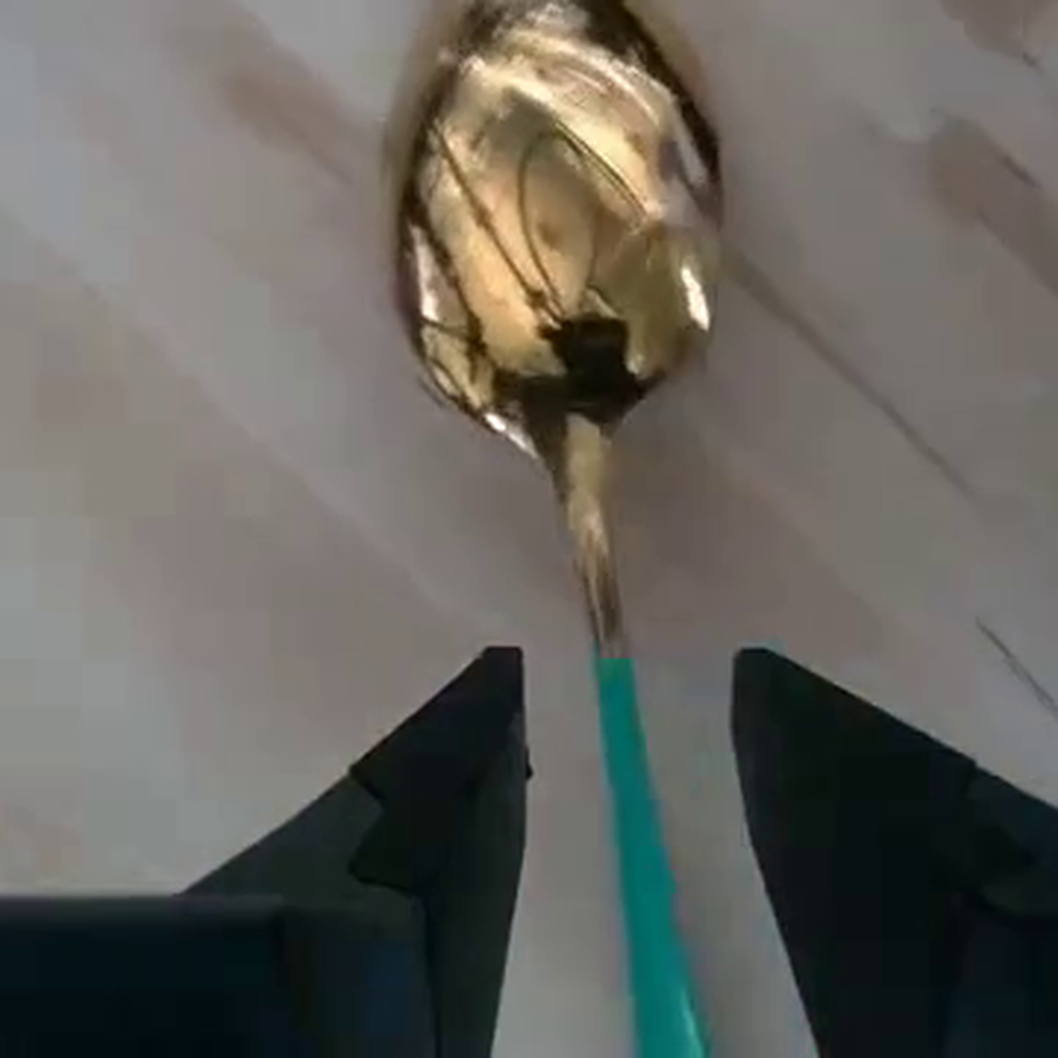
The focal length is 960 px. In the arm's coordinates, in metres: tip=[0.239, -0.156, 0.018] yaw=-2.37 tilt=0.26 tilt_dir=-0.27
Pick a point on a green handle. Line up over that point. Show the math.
Green handle: pixel (659, 971)
Where the gripper would land: (646, 633)
Gap right in the picture ≈ 0.003 m
Gap up in the picture ≈ -0.052 m
Picture right, in the arm's axes = (cos(yaw), sin(yaw)) = (cos(-2.37), sin(-2.37)) = (-0.717, -0.697)
Picture up, in the arm's axes = (-sin(yaw), cos(yaw)) = (0.697, -0.717)
Move = gap right × picture right + gap up × picture up = 0.003 × (-0.717, -0.697) + (-0.052) × (0.697, -0.717) = (-0.038, 0.035) m
New position = tip + move = (0.239, -0.156) + (-0.038, 0.035) = (0.201, -0.121) m
Distance to move = √((-0.038)² + 0.035²) = 0.052 m
Lined up before moving (within 0.02 m)? 0.052 ≥ 0.02, so no
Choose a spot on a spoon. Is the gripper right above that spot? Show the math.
Spoon: pixel (556, 177)
Where the gripper would land: (646, 633)
Gap right in the picture ≈ -0.011 m
Gap up in the picture ≈ 0.060 m
Picture right, in the arm's axes = (cos(yaw), sin(yaw)) = (cos(-2.37), sin(-2.37)) = (-0.717, -0.697)
Picture up, in the arm's axes = (-sin(yaw), cos(yaw)) = (0.697, -0.717)
Move = gap right × picture right + gap up × picture up = -0.011 × (-0.717, -0.697) + 0.060 × (0.697, -0.717) = (0.050, -0.035) m
New position = tip + move = (0.239, -0.156) + (0.050, -0.035) = (0.289, -0.191) m
Distance to move = √(0.050² + (-0.035)²) = 0.061 m
Lined up (within 0.02 m)? 0.061 ≥ 0.02, so no
